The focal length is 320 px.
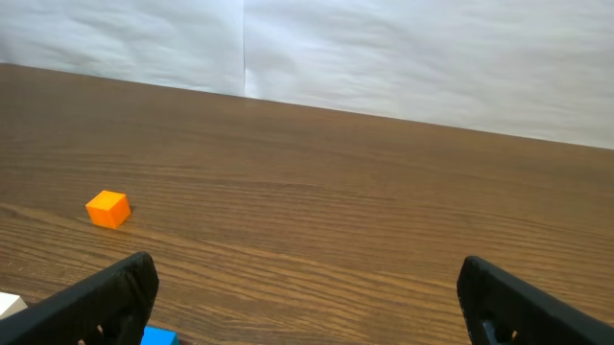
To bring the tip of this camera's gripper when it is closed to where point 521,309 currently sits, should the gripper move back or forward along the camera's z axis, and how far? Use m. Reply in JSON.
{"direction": "back", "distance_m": 0.028}

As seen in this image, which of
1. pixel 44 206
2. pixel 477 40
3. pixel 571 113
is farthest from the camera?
pixel 571 113

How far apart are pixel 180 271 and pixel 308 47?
1.478 ft

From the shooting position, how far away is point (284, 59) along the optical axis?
1.953ft

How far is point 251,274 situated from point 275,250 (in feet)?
0.122

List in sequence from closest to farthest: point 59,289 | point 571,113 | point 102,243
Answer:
point 59,289 → point 102,243 → point 571,113

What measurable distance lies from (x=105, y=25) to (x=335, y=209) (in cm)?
59.6

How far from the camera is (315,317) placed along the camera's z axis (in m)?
0.261

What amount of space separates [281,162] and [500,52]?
0.419m

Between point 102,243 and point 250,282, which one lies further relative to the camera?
point 102,243

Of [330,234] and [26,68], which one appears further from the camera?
[26,68]

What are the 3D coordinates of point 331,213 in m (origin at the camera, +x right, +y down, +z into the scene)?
(0.031, 0.044, 0.375)

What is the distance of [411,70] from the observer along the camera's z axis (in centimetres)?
57.0

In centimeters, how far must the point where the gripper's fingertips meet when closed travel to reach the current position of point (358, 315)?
19.4

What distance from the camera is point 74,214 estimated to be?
33.9cm

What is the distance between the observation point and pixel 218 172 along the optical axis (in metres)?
0.424

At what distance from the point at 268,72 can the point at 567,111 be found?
0.557m

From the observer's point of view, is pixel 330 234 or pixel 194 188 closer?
pixel 330 234

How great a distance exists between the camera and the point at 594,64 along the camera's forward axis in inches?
20.41

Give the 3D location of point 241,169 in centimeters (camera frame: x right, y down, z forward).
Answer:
(-8.9, -0.9, 43.7)

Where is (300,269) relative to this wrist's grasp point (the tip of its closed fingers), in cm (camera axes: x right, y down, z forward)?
(-0.5, 6.0, 20.2)

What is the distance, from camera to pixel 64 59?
672 millimetres

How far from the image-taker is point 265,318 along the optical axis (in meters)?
0.257

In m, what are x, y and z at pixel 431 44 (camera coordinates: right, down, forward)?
(0.217, -0.228, 0.541)

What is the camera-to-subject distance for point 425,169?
47.5 cm

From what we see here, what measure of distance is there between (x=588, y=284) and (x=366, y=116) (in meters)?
0.413

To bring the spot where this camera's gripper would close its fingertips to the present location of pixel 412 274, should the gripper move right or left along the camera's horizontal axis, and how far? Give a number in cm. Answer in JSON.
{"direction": "right", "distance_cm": 10.4}
